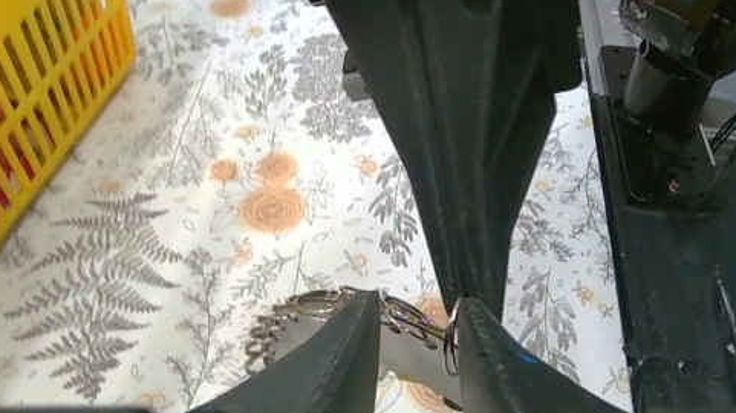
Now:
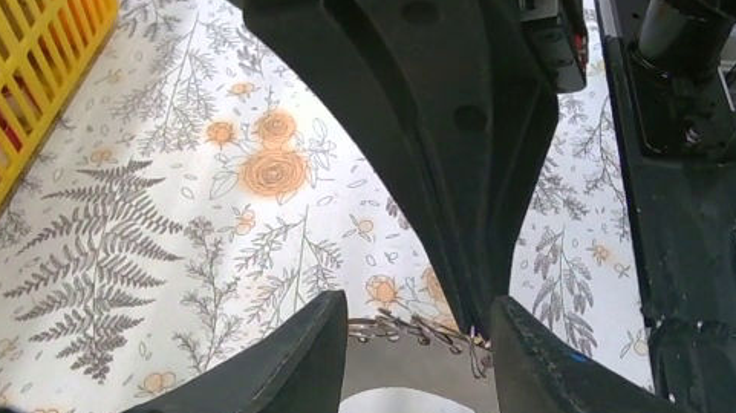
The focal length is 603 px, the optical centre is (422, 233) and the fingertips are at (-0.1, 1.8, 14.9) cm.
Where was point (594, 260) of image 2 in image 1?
[578, 300]
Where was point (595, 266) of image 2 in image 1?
[580, 306]
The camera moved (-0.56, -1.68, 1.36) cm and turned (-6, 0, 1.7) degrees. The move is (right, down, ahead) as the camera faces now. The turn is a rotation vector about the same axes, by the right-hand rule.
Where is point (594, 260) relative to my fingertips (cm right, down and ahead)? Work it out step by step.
Same point in image 1: (578, 300)
Lens distortion: small
With the camera's turn undone = (578, 300) rotated by (6, 0, -1.7) degrees = (578, 232)
Shift in y = 232 - 260 = -28 px
Pixels from centre = 232 - 233 = -1 px
Depth = (focal length * move down - pixels from centre * move ahead) / shift = (603 * (-1.68) - (-1) * 1.36) / (-28) = (-1013.04 - (-1.36)) / (-28) = -1011.68 / (-28) = 36.1 cm
Right of the camera = (x - centre x) * depth / focal length = (594 - 422) * 36.1 / 603 = 10.3 cm
Down from the camera = (y - centre y) * depth / focal length = (260 - 233) * 36.1 / 603 = 1.6 cm
From the fingertips = (right, down, depth) - fingertips = (10.3, 1.6, 36.1) - (-0.1, 1.8, 14.9) = (10.4, -0.2, 21.2) cm
Is that point where the fingertips would close? no
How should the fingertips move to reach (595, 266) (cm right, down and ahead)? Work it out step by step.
Same point in image 1: (580, 306)
Lens distortion: small
With the camera's turn undone = (580, 306) rotated by (6, 0, -1.7) degrees = (580, 238)
Shift in y = 238 - 266 = -28 px
Pixels from centre = 238 - 233 = 5 px
Depth = (focal length * move down - pixels from centre * move ahead) / shift = (603 * (-1.68) - 5 * 1.36) / (-28) = (-1013.04 - 6.8) / (-28) = -1019.84 / (-28) = 36.4 cm
Right of the camera = (x - centre x) * depth / focal length = (595 - 422) * 36.4 / 603 = 10.4 cm
Down from the camera = (y - centre y) * depth / focal length = (266 - 233) * 36.4 / 603 = 2.0 cm
From the fingertips = (right, down, depth) - fingertips = (10.4, 2.0, 36.4) - (-0.1, 1.8, 14.9) = (10.5, 0.2, 21.5) cm
Is that point where the fingertips would close? no
